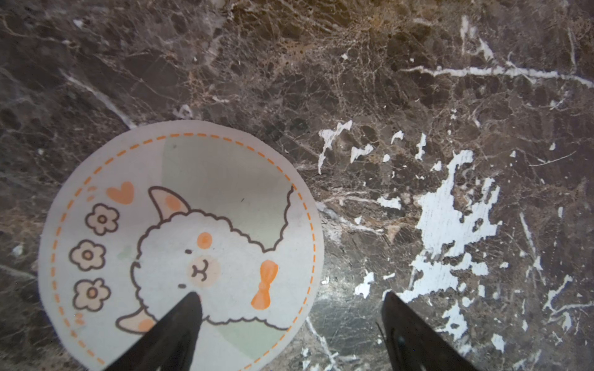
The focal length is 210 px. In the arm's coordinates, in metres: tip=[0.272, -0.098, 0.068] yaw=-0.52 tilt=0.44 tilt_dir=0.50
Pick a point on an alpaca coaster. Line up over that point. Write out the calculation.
Alpaca coaster: at (180, 243)
Going straight down, the gripper lands at: (273, 251)
Gap right in the image ≈ -0.061 m
Gap up in the image ≈ 0.010 m
Image right, in the arm's axes = (cos(yaw), sin(yaw)) = (cos(-0.52), sin(-0.52)) = (0.868, -0.497)
Image up, in the arm's axes = (-sin(yaw), cos(yaw)) = (0.497, 0.868)
Move = gap right × image right + gap up × image up = -0.061 × (0.868, -0.497) + 0.010 × (0.497, 0.868) = (-0.048, 0.039) m
Goal = tip + move = (0.272, -0.098) + (-0.048, 0.039) = (0.224, -0.059) m
Distance to move = √((-0.048)² + 0.039²) = 0.062 m
Lined up already (within 0.02 m)? 0.062 ≥ 0.02, so no
